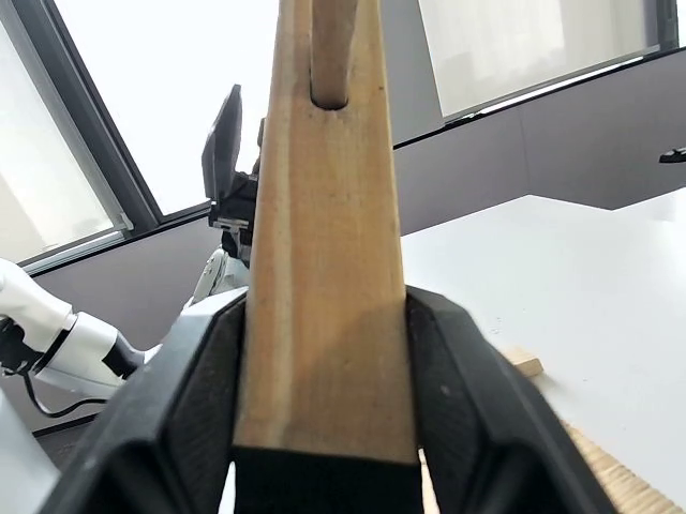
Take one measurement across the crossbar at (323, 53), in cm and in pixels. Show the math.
Actual size ≈ 1.1 cm
Opposite edges: (309, 53), (349, 55)
Size in the image = √((349 − 309)² + (55 − 53)²) = 40 px
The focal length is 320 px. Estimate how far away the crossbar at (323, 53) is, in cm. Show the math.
Distance from the camera = focal length × actual size / size in the image = 320 × 1.1 / 40 = 8.8 cm
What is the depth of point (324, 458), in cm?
7.3
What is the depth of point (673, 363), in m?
0.306
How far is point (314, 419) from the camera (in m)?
0.075
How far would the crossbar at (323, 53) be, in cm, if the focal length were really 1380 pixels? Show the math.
Distance from the camera = focal length × actual size / size in the image = 1380 × 1.1 / 40 = 38.0 cm
